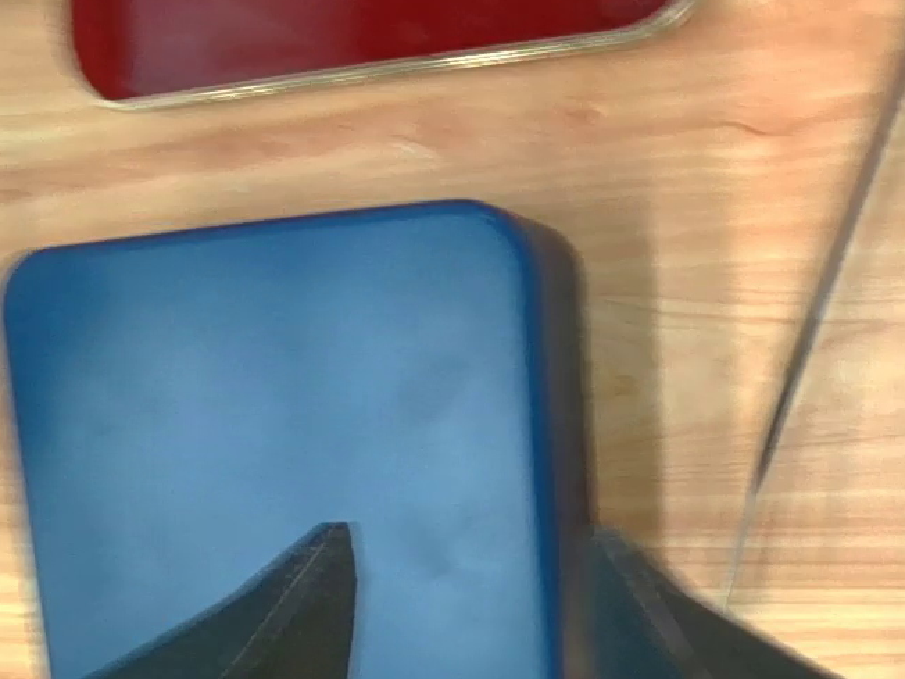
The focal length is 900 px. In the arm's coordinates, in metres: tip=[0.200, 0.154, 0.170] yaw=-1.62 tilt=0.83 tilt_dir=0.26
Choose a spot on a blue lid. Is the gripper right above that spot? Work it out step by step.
Blue lid: pixel (278, 379)
Spot straight below the gripper: (625, 446)
Offset right in the image ≈ -0.092 m
Offset up in the image ≈ 0.023 m
Image right, in the arm's axes = (cos(yaw), sin(yaw)) = (cos(-1.62), sin(-1.62)) = (-0.049, -0.999)
Image up, in the arm's axes = (-sin(yaw), cos(yaw)) = (0.999, -0.049)
Move = offset right × image right + offset up × image up = -0.092 × (-0.049, -0.999) + 0.023 × (0.999, -0.049) = (0.027, 0.091) m
Goal = tip + move = (0.200, 0.154) + (0.027, 0.091) = (0.227, 0.245) m
Distance to move = √(0.027² + 0.091²) = 0.095 m
Lined up (within 0.02 m)? 0.095 ≥ 0.02, so no
